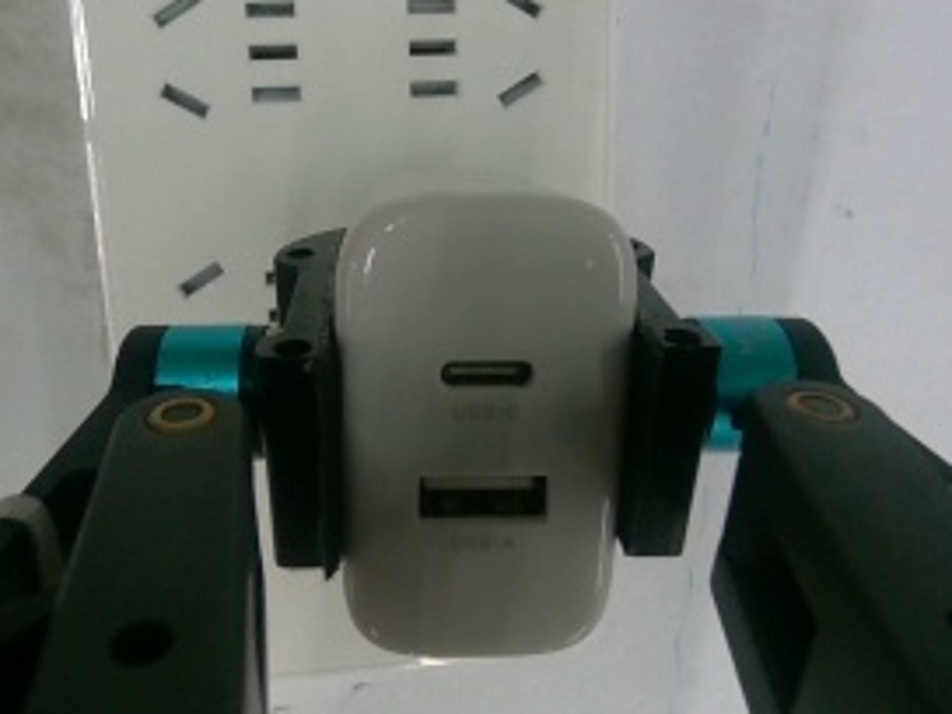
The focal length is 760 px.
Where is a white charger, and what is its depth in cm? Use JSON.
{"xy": [484, 285], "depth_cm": 8.4}
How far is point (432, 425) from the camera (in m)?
0.088
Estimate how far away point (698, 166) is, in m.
0.158
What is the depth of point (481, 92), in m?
0.122
